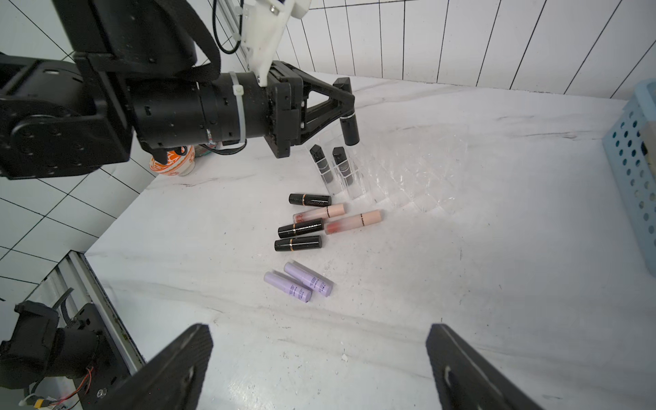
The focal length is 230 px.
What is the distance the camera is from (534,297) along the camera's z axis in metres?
0.27

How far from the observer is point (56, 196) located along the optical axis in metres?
0.52

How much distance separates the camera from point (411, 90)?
0.50m

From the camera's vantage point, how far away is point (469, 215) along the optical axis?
0.33 metres

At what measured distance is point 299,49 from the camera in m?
0.68

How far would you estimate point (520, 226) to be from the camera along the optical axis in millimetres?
309

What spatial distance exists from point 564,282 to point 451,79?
41.7cm

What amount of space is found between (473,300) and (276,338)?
0.27m

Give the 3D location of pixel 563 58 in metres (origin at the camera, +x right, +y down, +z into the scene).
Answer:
(0.400, -0.223, 0.374)

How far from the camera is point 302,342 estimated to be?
317 mm

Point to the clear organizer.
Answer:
[408,167]

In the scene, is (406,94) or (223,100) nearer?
(223,100)

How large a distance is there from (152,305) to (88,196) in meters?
0.35

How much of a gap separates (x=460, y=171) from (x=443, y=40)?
279 mm

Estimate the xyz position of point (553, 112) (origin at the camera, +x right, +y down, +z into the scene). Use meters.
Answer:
(0.388, -0.142, 0.379)

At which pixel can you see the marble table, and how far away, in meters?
(479, 284), 0.289 meters

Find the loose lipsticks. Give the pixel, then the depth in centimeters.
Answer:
(300, 227), 39.1 centimeters

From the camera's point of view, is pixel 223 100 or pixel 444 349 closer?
pixel 444 349

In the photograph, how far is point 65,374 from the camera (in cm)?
36.6

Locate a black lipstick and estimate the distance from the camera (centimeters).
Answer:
[350, 130], 28.2 centimeters

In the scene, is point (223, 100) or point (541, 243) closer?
point (223, 100)
